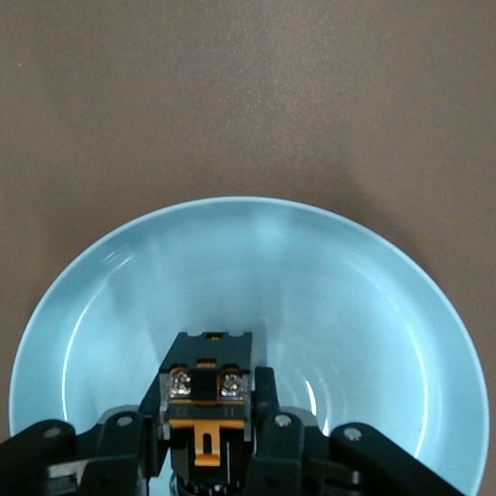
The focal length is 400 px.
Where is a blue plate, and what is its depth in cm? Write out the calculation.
Pixel: (364, 341)
Opposite edges: (40, 302), (478, 360)
Size in the image = √((478 - 40)² + (360 - 302)²) = 442 px
True size ≈ 16.6 cm
Distance from the camera = focal length · true size / size in the image = 400 · 16.6 / 442 = 15.0 cm
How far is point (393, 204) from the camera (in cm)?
15.9
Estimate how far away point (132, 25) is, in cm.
15.2
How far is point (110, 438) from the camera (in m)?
0.108
